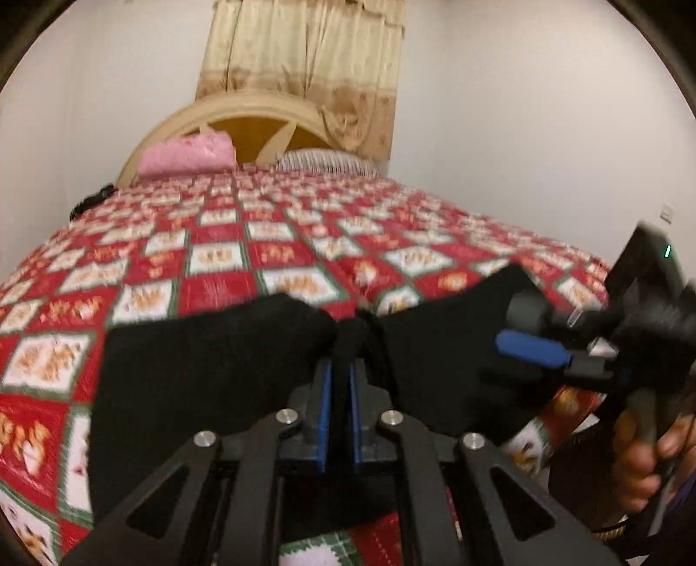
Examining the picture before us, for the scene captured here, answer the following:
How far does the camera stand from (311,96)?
1.490 meters

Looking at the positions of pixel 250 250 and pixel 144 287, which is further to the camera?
pixel 250 250

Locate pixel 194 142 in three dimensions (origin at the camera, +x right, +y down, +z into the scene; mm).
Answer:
(-809, -862, 1135)

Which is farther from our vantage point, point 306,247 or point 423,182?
point 423,182

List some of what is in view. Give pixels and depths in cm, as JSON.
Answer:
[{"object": "pink pillow", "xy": [187, 155], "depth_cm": 108.4}, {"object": "cream headboard", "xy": [261, 109], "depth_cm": 138.6}, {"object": "striped pillow", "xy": [324, 161], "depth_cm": 146.1}]

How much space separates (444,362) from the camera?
7.64 inches

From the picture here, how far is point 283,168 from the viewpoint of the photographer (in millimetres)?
1379

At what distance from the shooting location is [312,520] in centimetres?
10.0

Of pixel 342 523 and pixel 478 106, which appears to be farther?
pixel 478 106

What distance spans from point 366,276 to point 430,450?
0.913 ft

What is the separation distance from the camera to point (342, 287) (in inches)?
12.27

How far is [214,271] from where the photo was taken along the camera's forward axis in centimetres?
31.2

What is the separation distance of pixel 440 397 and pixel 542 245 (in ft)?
1.941

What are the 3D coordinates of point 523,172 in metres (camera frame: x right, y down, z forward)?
(1.169, -0.798, 1.257)

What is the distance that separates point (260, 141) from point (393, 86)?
1.120 m

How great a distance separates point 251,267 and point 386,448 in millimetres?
304

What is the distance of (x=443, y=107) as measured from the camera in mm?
1675

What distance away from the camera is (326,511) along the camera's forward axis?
0.104 meters
